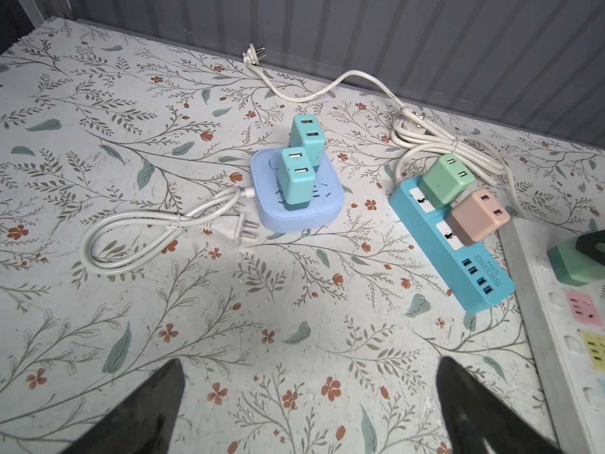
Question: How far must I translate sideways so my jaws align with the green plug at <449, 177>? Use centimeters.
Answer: 15.4 cm right.

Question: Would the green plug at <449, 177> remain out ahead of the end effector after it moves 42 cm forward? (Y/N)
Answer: N.

